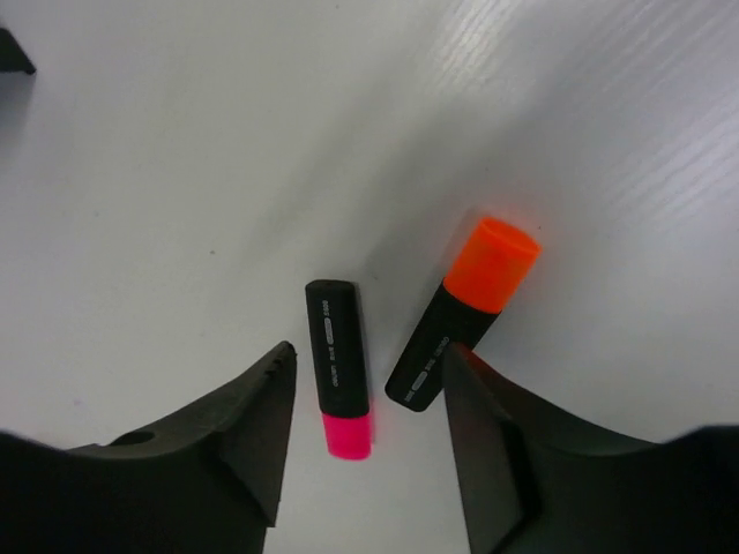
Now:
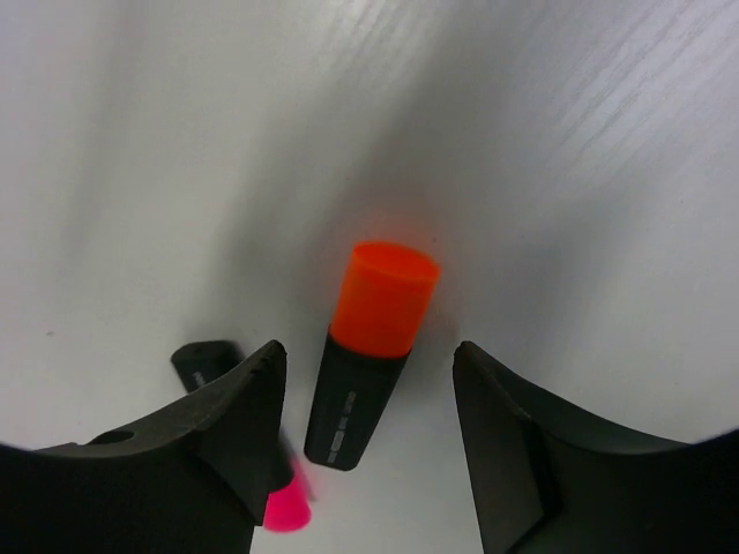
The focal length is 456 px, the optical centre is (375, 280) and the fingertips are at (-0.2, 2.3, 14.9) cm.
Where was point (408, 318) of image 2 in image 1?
[508, 283]
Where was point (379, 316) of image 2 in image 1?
[488, 275]
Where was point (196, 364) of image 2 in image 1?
[327, 293]
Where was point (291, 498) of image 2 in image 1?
[362, 428]
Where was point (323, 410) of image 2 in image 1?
[415, 351]
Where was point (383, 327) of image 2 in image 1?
[489, 284]
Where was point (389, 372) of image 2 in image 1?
[482, 324]
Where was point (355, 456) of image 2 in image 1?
[428, 399]
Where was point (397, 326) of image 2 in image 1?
[498, 287]
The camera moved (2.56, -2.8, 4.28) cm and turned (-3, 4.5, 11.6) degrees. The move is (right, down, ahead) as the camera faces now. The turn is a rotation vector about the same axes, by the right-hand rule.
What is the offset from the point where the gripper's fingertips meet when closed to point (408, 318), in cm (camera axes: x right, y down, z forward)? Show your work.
In image 1: (508, 283)
Lens distortion: small
Corrected for the turn = (508, 283) rotated by (3, -4.5, -11.6) degrees = (466, 237)
Parallax in y = 237 - 318 = -81 px
Pixels from centre = 237 - 280 = -43 px
Depth = (focal length * move down - pixels from centre * move ahead) / parallax = (456 * (-2.8) - (-43) * 4.28) / (-81) = (-1276.8 - (-184.04)) / (-81) = -1092.76 / (-81) = 13.5 cm
Right of the camera = (x - centre x) * depth / focal length = (408 - 375) * 13.5 / 456 = 1.0 cm
Down from the camera = (y - centre y) * depth / focal length = (318 - 280) * 13.5 / 456 = 1.1 cm
Offset = (right, down, depth) - fingertips = (1.0, 1.1, 13.5) - (-0.2, 2.3, 14.9) = (1.2, -1.2, -1.4) cm
Between the fingers? maybe
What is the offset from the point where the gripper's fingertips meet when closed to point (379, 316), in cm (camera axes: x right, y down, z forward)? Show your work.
In image 1: (488, 275)
Lens distortion: small
Corrected for the turn = (488, 275) rotated by (3, -4.5, -11.6) degrees = (446, 233)
Parallax in y = 233 - 316 = -83 px
Pixels from centre = 233 - 280 = -47 px
Depth = (focal length * move down - pixels from centre * move ahead) / parallax = (456 * (-2.8) - (-47) * 4.28) / (-83) = (-1276.8 - (-201.16)) / (-83) = -1075.64 / (-83) = 13.0 cm
Right of the camera = (x - centre x) * depth / focal length = (379 - 375) * 13.0 / 456 = 0.1 cm
Down from the camera = (y - centre y) * depth / focal length = (316 - 280) * 13.0 / 456 = 1.0 cm
Offset = (right, down, depth) - fingertips = (0.1, 1.0, 13.0) - (-0.2, 2.3, 14.9) = (0.3, -1.3, -1.9) cm
Between the fingers? no
